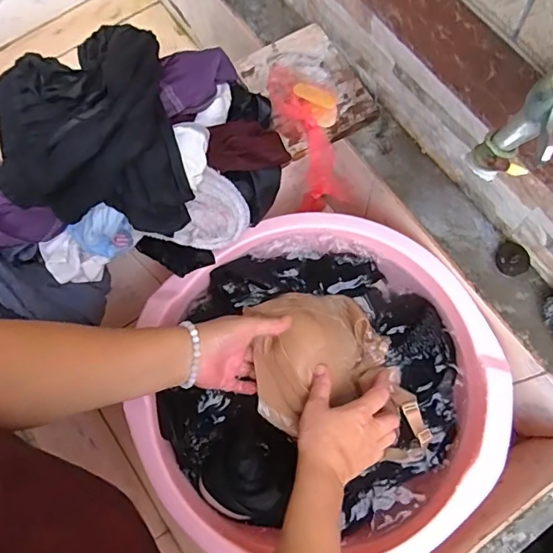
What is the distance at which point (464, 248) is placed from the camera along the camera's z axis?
22.01 inches

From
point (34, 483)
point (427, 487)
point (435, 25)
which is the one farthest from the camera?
point (427, 487)

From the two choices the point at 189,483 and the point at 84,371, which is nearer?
the point at 84,371

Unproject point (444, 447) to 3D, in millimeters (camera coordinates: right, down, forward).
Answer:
(188, 193, 529)

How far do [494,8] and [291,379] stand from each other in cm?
39.6

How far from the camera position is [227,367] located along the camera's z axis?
1.787 ft

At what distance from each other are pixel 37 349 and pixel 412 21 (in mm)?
462

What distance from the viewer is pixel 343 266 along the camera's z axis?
60.2cm

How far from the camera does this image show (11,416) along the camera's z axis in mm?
384

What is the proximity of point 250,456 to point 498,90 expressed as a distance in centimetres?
42.5

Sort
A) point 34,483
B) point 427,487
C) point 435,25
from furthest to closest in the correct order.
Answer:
point 427,487, point 435,25, point 34,483

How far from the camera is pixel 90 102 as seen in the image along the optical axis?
0.421m

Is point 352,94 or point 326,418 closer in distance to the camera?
point 326,418

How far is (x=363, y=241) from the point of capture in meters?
0.597

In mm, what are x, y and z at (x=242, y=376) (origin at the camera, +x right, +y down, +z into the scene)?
(-40, 119, 573)

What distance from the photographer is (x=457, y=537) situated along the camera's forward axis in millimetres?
483

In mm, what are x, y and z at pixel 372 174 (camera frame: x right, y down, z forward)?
(120, -127, 605)

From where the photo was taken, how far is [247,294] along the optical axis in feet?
1.914

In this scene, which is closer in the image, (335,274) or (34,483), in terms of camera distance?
(34,483)

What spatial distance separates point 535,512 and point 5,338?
50.1 cm

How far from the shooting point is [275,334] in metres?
0.539

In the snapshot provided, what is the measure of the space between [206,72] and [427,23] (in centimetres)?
23.5

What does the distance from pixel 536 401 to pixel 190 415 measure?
40.0cm
